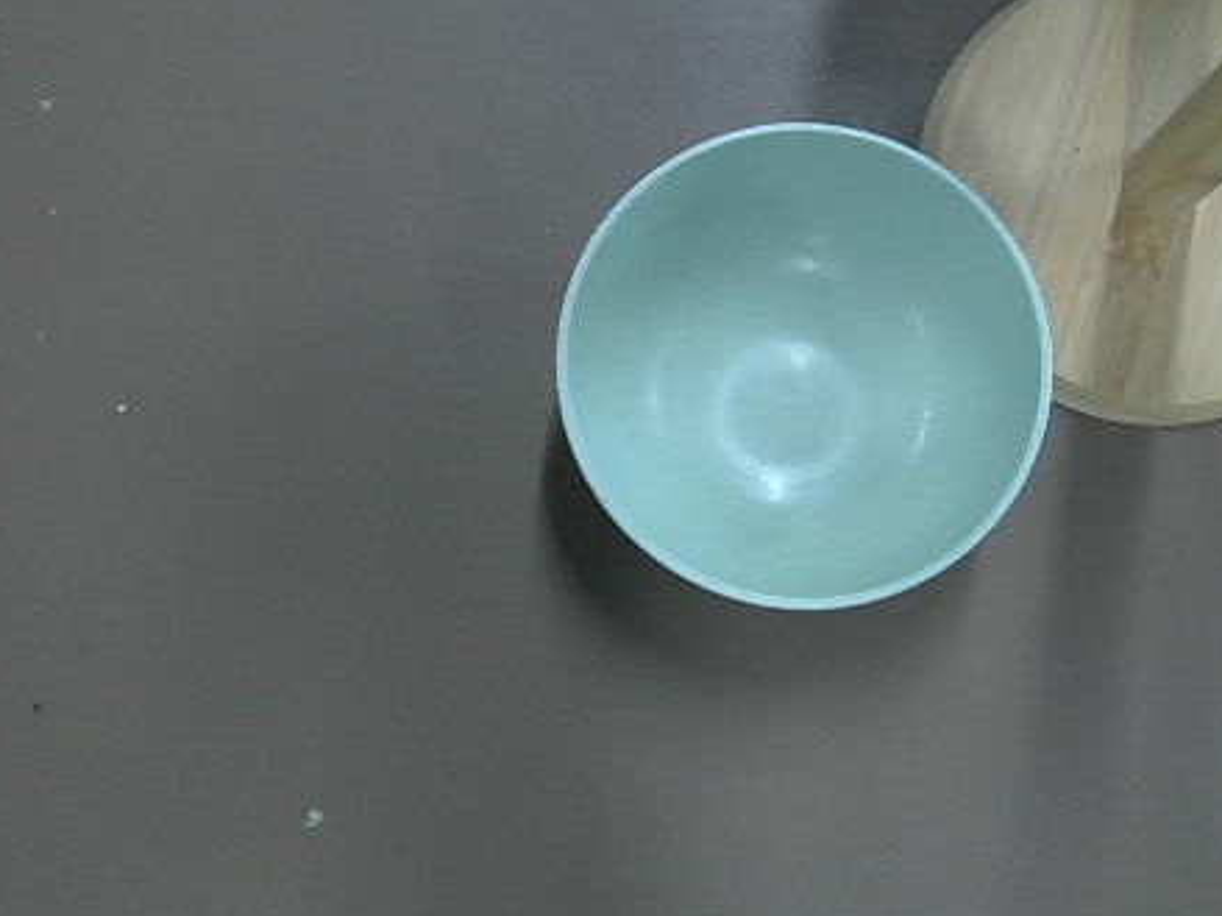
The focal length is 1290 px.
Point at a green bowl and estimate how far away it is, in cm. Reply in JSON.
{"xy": [808, 341], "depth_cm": 39.5}
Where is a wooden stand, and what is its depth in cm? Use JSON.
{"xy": [1134, 201], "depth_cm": 39.5}
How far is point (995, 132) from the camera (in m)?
0.407
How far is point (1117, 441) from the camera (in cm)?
40.5
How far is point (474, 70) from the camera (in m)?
0.415
